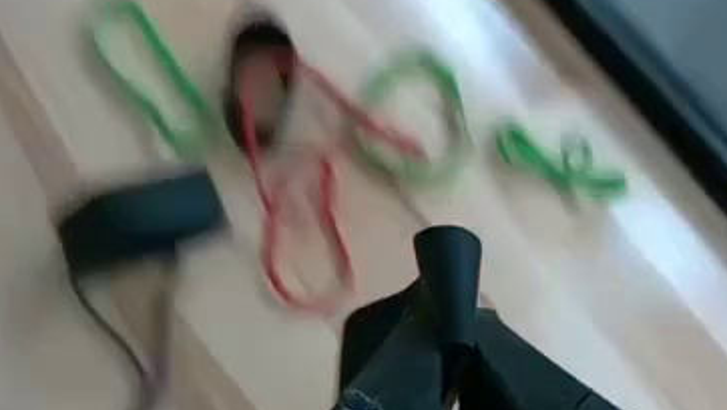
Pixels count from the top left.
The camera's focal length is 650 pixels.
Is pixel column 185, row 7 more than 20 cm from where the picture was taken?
Yes
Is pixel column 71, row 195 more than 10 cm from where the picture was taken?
Yes
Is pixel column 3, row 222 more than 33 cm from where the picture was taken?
No
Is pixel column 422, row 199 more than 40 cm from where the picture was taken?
No
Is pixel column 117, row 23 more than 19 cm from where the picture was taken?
Yes
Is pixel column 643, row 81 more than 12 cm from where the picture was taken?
Yes
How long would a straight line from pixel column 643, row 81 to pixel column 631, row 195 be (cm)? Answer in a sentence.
Between pixel column 643, row 81 and pixel column 631, row 195, the distance is 5.7 cm.
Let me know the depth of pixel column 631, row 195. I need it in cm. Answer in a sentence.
In camera coordinates, pixel column 631, row 195 has a depth of 27.6 cm.
